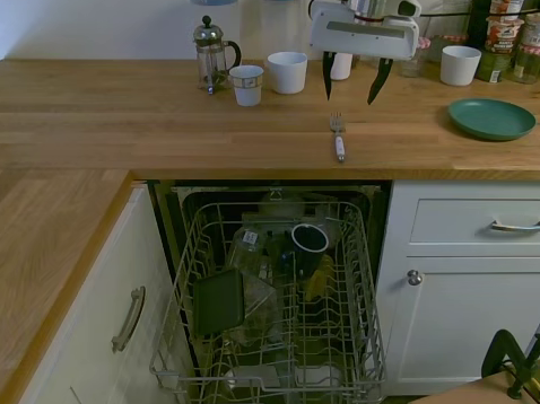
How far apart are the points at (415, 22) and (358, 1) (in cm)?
11.0
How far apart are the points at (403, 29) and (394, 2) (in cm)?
6.1
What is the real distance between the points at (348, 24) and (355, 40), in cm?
3.0
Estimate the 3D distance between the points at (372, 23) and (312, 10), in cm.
10.8
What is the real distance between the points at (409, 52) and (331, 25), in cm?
15.3
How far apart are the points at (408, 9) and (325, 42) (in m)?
0.150
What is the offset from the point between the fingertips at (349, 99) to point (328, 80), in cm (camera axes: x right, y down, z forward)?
-4.6, -2.8, -3.7
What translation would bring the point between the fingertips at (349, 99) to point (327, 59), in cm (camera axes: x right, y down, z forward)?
-5.0, -6.0, -6.3
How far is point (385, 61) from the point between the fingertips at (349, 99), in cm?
10.2
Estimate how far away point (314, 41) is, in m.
0.807
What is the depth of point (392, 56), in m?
0.827
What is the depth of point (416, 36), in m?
0.798
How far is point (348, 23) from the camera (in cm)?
79.0
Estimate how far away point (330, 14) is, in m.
0.777
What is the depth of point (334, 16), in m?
0.780
